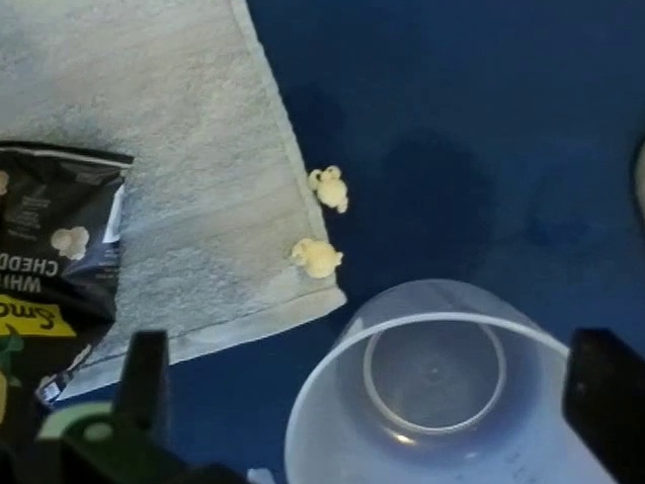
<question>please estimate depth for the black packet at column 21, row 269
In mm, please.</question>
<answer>369 mm.</answer>
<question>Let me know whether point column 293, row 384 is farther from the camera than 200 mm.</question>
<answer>Yep.</answer>
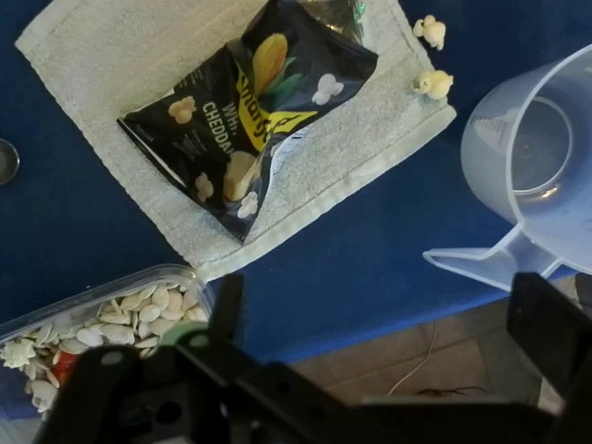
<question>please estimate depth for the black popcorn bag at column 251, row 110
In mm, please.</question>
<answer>297 mm.</answer>
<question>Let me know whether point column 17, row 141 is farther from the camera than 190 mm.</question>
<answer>Yep.</answer>
